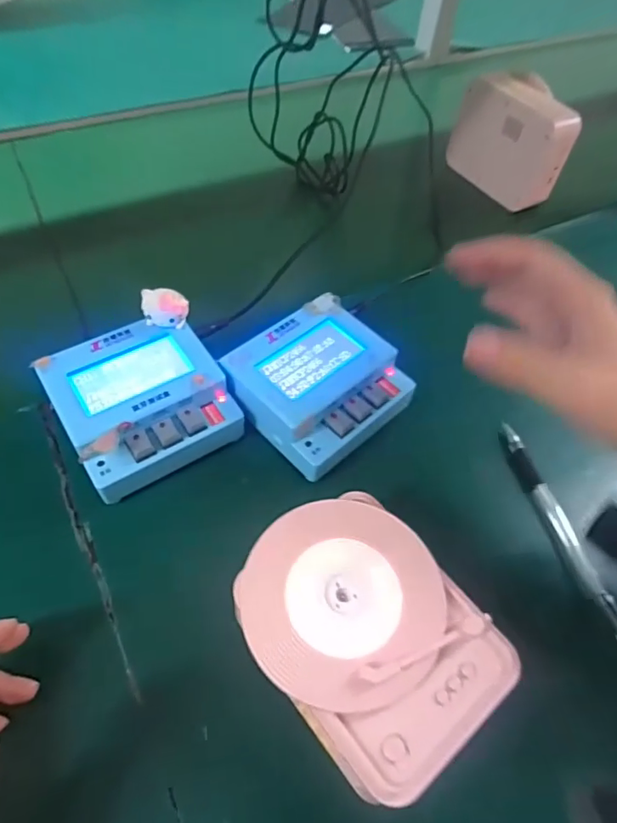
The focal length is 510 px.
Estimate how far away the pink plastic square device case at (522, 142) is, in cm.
56.0
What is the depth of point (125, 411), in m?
0.32
